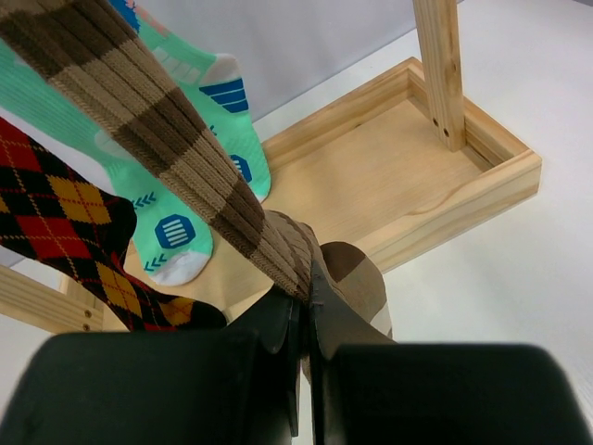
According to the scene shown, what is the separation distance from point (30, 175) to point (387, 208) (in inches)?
13.05

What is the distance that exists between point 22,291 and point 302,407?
43.3 centimetres

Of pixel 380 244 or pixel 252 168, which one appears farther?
pixel 252 168

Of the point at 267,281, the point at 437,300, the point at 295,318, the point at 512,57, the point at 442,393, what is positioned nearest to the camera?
the point at 442,393

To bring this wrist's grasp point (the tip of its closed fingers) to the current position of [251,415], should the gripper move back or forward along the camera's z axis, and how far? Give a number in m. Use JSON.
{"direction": "back", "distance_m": 0.105}

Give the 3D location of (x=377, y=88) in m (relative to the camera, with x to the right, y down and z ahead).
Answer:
(0.101, -0.178, 0.477)

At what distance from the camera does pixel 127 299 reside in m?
0.306

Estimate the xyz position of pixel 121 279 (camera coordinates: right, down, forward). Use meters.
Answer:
(-0.152, 0.048, 0.304)

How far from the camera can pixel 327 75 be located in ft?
2.129

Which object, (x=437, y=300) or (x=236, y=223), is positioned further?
(x=437, y=300)

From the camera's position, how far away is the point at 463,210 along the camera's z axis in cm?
33.8

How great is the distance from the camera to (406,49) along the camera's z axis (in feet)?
1.899

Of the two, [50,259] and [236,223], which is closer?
[236,223]

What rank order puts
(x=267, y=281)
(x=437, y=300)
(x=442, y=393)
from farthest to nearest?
(x=267, y=281) → (x=437, y=300) → (x=442, y=393)

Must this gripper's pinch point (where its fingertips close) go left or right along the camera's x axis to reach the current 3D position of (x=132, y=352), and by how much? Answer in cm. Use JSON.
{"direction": "left", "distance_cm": 1.7}

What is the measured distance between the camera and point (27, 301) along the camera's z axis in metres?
0.402

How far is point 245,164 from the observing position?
48.4 centimetres

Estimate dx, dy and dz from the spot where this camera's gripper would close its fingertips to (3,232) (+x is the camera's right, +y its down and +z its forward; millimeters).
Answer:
(-198, -13, 87)

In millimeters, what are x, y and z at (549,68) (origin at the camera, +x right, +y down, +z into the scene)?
(305, -190, 439)

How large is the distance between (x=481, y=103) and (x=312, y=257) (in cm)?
41.4

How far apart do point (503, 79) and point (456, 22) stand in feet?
0.649

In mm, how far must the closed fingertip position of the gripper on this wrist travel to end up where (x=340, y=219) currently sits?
286

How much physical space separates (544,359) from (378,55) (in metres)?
0.649

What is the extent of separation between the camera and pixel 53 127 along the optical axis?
1.186 feet

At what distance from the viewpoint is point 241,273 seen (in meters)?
0.445

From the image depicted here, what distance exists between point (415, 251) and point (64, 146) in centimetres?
57.8

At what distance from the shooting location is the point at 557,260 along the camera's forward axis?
313 millimetres
